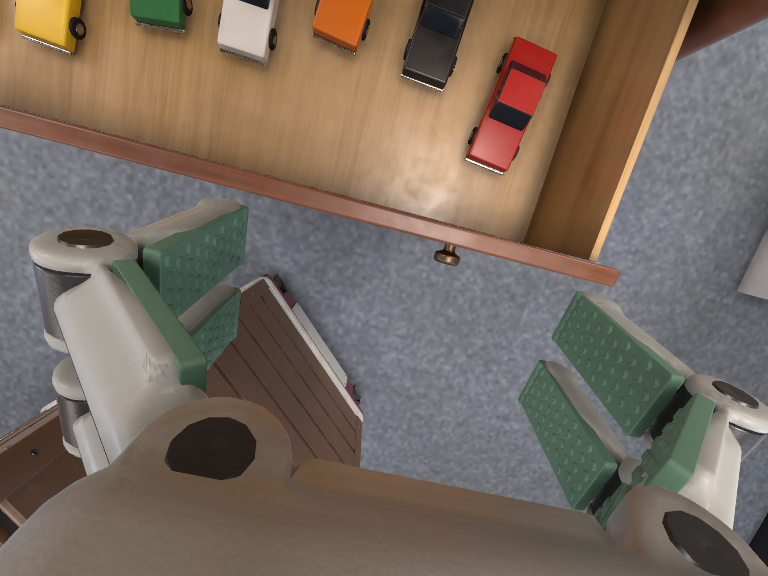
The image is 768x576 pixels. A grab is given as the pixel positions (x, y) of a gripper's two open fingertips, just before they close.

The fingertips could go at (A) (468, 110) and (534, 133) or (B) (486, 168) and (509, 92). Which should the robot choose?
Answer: A

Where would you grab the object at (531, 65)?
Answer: [[476, 92], [536, 126]]

